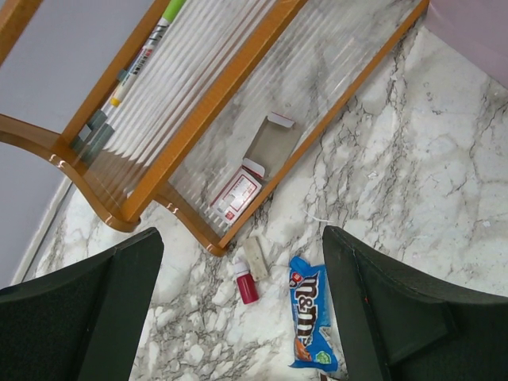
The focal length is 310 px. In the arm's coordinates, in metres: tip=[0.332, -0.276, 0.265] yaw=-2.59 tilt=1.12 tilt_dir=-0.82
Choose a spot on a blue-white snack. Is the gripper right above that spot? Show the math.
Blue-white snack: pixel (309, 321)
Where the gripper would land: (325, 248)
Offset right in the picture: about -0.015 m
Offset up in the picture: about -0.078 m
Picture right, in the arm's axes = (cos(yaw), sin(yaw)) = (cos(-2.59), sin(-2.59)) = (-0.852, -0.524)
Picture up, in the arm's axes = (-sin(yaw), cos(yaw)) = (0.524, -0.852)
Move = offset right * picture right + offset up * picture up = -0.015 * (-0.852, -0.524) + (-0.078) * (0.524, -0.852) = (-0.028, 0.074) m
Goal = tip + move = (0.332, -0.276) + (-0.028, 0.074) = (0.304, -0.202) m
Length of the move = sqrt((-0.028)^2 + 0.074^2) = 0.079 m
Lined up (within 0.02 m)? 0.079 >= 0.02, so no
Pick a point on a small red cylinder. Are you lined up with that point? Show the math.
Small red cylinder: pixel (246, 284)
Where the gripper would land: (325, 248)
Offset right in the picture: about -0.097 m
Offset up in the picture: about -0.044 m
Picture right, in the arm's axes = (cos(yaw), sin(yaw)) = (cos(-2.59), sin(-2.59)) = (-0.852, -0.524)
Picture up, in the arm's axes = (-sin(yaw), cos(yaw)) = (0.524, -0.852)
Move = offset right * picture right + offset up * picture up = -0.097 * (-0.852, -0.524) + (-0.044) * (0.524, -0.852) = (0.060, 0.088) m
Goal = tip + move = (0.332, -0.276) + (0.060, 0.088) = (0.392, -0.188) m
Length of the move = sqrt(0.060^2 + 0.088^2) = 0.107 m
Lined up (within 0.02 m)? 0.107 >= 0.02, so no
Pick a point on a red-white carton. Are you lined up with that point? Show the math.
Red-white carton: pixel (236, 194)
Where the gripper would land: (325, 248)
Offset right in the picture: about -0.106 m
Offset up in the picture: about 0.070 m
Picture right, in the arm's axes = (cos(yaw), sin(yaw)) = (cos(-2.59), sin(-2.59)) = (-0.852, -0.524)
Picture up, in the arm's axes = (-sin(yaw), cos(yaw)) = (0.524, -0.852)
Move = offset right * picture right + offset up * picture up = -0.106 * (-0.852, -0.524) + 0.070 * (0.524, -0.852) = (0.127, -0.004) m
Goal = tip + move = (0.332, -0.276) + (0.127, -0.004) = (0.459, -0.280) m
Length of the move = sqrt(0.127^2 + (-0.004)^2) = 0.127 m
Lined up (within 0.02 m)? 0.127 >= 0.02, so no
